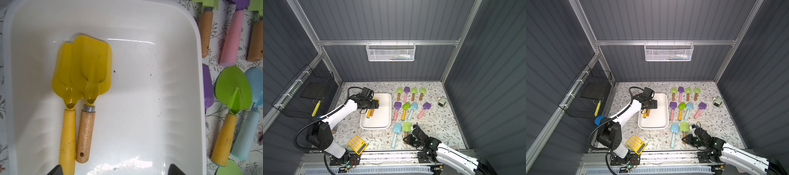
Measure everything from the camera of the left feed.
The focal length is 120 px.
Tell me how much farther the gripper must advance to line up with the storage box seen at [128, 126]. -> The storage box seen at [128, 126] is 0.114 m ahead.
In image terms, is the storage box seen at [128, 126] left of the end effector? -> no
